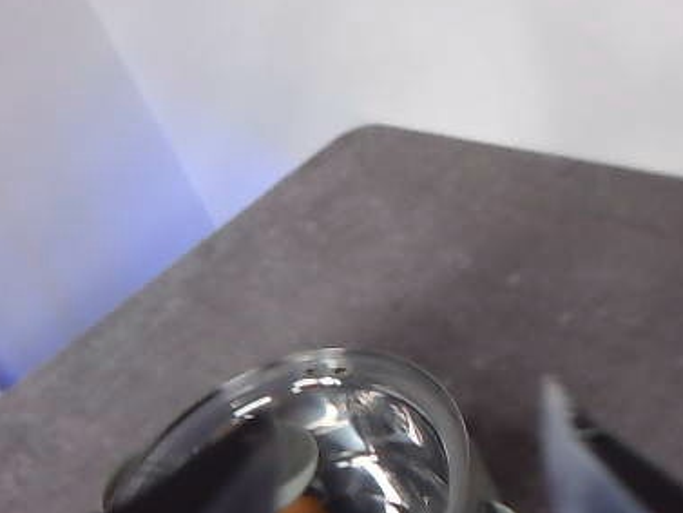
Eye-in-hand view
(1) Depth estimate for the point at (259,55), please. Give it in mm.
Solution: 1202 millimetres from the camera.
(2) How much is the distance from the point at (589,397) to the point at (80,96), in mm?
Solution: 1124 millimetres
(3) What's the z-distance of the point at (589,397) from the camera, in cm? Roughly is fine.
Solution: Depth: 63 centimetres.
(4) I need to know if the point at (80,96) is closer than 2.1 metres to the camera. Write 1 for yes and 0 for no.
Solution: 1
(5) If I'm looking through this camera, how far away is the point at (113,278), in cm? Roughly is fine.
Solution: Roughly 162 centimetres.
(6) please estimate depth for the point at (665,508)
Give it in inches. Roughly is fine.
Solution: It's 4 inches away.
